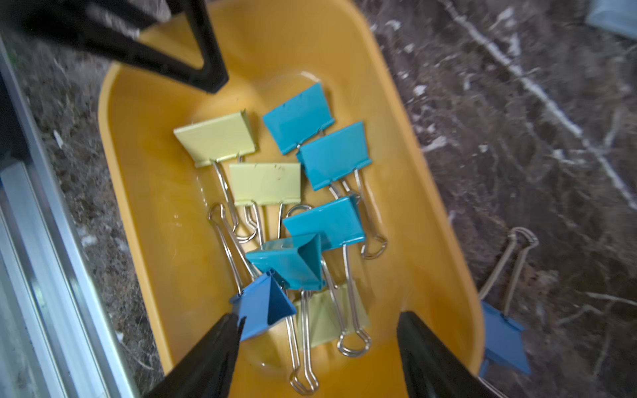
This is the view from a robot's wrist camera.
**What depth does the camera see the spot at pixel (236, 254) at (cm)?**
18.1 cm

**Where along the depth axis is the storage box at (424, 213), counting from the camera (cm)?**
13.0 cm

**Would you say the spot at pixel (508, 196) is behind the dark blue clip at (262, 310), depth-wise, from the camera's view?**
yes

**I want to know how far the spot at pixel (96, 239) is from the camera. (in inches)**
7.3 in

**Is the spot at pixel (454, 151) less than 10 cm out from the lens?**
no

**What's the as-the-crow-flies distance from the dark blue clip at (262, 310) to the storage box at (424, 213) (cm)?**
11.4 cm

